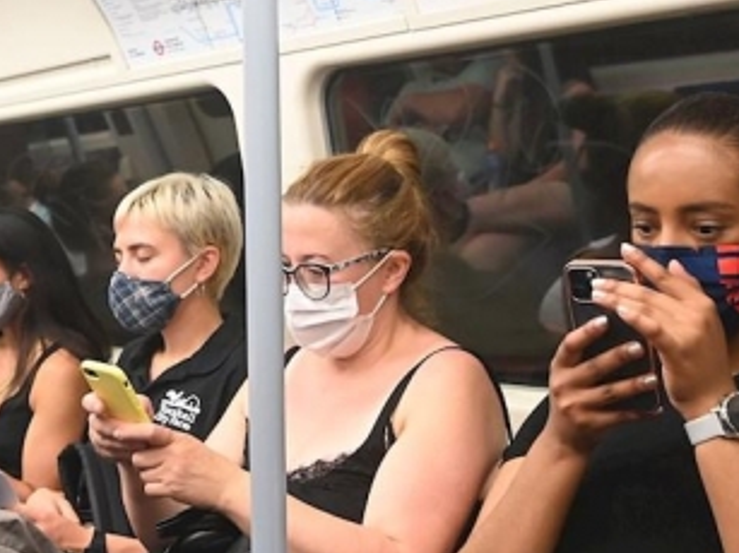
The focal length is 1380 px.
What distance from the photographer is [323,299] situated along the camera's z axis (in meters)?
2.47

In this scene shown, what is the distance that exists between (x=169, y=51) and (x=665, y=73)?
5.29ft

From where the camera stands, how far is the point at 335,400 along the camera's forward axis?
253 cm

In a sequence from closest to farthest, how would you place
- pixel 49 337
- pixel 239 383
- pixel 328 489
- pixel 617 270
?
pixel 617 270 → pixel 328 489 → pixel 239 383 → pixel 49 337

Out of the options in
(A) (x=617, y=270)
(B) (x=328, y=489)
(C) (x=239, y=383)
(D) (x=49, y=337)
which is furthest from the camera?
(D) (x=49, y=337)

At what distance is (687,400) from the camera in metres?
1.77

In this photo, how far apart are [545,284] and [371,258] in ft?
2.70

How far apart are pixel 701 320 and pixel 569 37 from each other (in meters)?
1.32

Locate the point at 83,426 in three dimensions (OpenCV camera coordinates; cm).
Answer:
(-70, 37, 335)

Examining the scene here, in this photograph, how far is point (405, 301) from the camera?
8.56 ft

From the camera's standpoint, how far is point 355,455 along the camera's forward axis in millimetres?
2397

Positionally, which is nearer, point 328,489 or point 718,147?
point 718,147

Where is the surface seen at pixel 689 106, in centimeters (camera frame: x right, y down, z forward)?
(47, -25, 207)

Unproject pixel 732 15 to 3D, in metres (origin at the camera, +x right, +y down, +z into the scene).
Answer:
(0.68, -0.49, 2.65)

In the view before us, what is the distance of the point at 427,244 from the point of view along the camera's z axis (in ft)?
8.62

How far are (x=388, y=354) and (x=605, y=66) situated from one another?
0.86 metres

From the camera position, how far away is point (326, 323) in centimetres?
248

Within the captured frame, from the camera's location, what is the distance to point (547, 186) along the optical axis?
10.4ft

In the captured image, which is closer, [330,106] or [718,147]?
[718,147]

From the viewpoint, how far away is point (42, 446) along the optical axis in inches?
127

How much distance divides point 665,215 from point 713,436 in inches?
15.4

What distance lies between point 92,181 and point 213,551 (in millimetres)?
2528

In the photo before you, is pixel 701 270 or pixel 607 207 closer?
pixel 701 270
